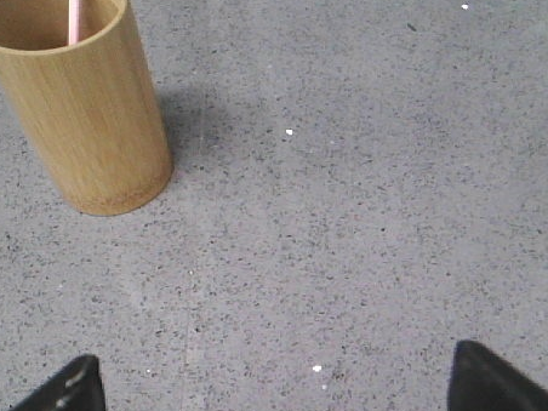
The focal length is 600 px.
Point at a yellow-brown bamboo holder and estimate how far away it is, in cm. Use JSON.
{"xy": [80, 97], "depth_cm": 30.7}
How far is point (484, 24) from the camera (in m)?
0.493
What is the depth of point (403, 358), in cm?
32.8
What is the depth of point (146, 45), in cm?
49.2
